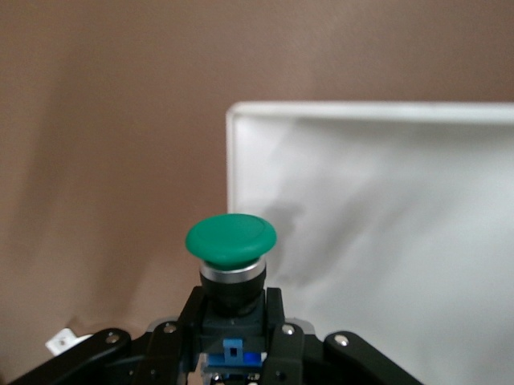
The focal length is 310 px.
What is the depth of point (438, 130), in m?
0.217
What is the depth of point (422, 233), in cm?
23.7
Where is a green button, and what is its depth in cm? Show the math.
Position in the image: (227, 241)
Endpoints: (188, 249), (275, 232)
Span in the image = √((275 − 188)² + (249 − 232)²) = 89 px
Physical span ≈ 4.1 cm
Distance = focal length × physical span / span in the image = 310 × 4.1 / 89 = 14.3 cm
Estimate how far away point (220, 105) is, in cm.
24.8
